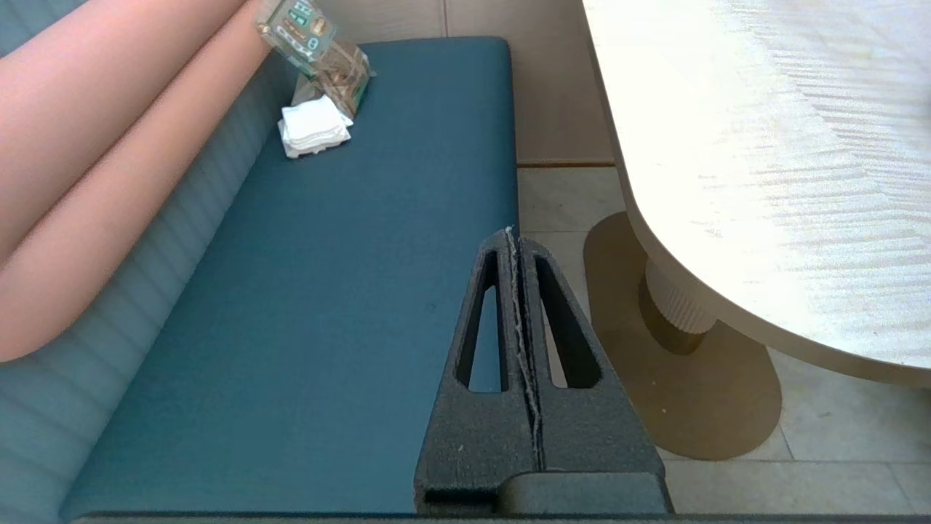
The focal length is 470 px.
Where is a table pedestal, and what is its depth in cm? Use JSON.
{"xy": [696, 373], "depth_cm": 108.9}
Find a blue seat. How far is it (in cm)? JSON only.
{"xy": [273, 413], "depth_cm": 61.8}
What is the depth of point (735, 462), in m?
0.968
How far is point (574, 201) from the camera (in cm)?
156.4
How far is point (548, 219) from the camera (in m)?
1.511
